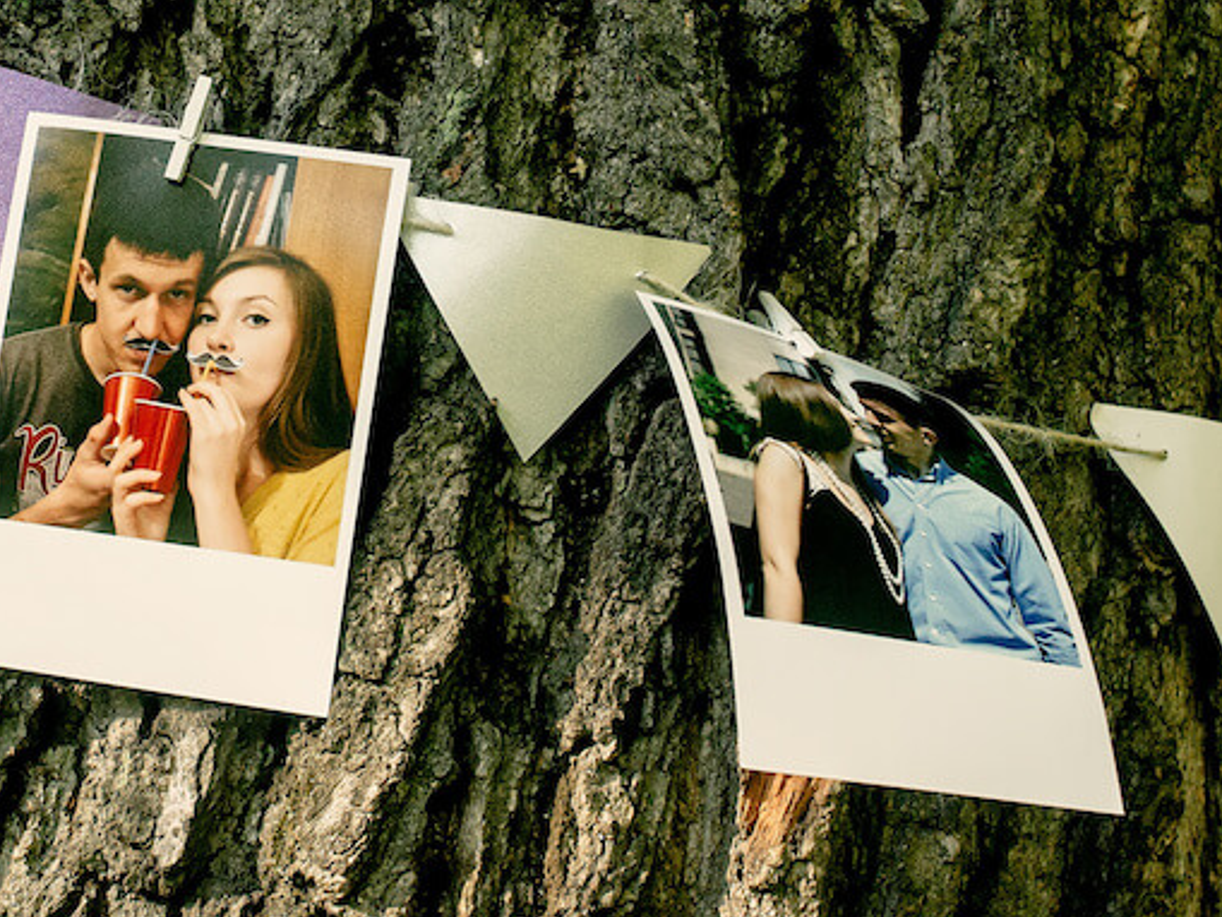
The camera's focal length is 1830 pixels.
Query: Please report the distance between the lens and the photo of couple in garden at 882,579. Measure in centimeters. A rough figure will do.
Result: 49cm
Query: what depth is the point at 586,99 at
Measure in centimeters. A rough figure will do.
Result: 49cm
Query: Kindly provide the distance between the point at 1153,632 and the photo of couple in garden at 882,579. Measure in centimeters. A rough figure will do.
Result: 9cm
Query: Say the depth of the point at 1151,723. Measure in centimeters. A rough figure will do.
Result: 51cm
